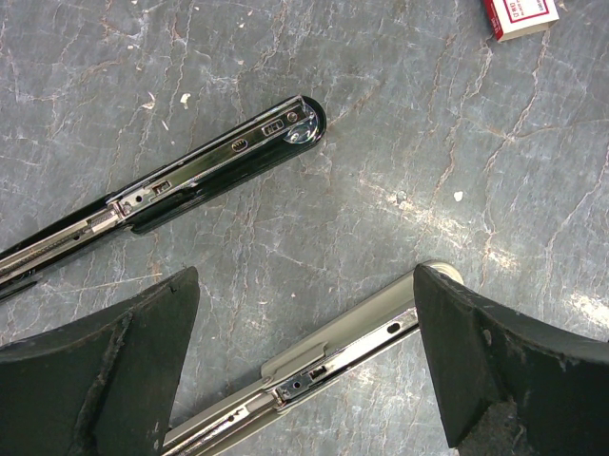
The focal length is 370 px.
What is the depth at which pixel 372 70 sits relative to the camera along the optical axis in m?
0.26

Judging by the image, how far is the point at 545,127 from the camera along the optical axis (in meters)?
0.27

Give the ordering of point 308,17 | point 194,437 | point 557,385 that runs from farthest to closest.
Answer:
point 308,17, point 194,437, point 557,385

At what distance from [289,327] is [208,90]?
17.4cm

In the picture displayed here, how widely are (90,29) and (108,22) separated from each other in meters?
0.01

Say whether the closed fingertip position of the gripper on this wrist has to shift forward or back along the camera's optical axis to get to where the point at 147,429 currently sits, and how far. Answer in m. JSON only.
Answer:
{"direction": "back", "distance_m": 0.047}

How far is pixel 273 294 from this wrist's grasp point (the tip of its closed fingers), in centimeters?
11.7

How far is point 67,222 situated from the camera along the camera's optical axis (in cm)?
23.5

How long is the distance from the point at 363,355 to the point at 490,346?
162 mm

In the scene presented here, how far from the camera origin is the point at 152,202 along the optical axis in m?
0.23

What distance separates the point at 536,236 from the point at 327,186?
6.12 inches

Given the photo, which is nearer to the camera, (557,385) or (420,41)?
(557,385)

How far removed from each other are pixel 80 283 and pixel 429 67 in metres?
0.29

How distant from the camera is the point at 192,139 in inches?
10.15

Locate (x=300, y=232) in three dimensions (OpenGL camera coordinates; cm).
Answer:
(-0.7, -0.2, -26.1)

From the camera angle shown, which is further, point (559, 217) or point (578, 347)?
point (559, 217)

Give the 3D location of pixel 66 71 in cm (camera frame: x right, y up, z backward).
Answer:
(-16.8, 10.8, -25.4)

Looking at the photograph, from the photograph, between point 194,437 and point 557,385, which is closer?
point 557,385

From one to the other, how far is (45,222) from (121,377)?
0.22 meters

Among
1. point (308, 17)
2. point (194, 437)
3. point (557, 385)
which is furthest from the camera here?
point (308, 17)

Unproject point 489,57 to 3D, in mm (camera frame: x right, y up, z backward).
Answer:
(128, 123, -265)

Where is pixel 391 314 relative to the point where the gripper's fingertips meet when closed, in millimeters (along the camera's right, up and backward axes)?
(55, -37, -94)

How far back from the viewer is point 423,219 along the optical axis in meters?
0.27

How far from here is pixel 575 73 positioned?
26.8 centimetres

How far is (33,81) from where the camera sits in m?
0.25

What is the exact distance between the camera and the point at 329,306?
0.861 ft

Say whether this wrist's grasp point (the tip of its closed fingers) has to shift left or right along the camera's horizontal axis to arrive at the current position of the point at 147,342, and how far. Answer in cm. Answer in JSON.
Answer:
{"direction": "left", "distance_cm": 4.3}
